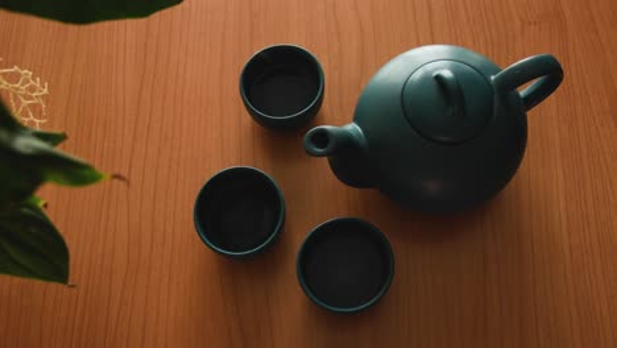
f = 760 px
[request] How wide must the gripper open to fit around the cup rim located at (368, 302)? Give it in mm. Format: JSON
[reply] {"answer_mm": 71}
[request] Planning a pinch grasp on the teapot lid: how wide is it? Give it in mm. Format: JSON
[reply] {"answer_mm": 60}
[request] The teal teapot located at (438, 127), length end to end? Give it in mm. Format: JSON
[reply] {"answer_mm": 168}
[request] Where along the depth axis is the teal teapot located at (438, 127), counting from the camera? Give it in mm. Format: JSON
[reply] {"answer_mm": 502}
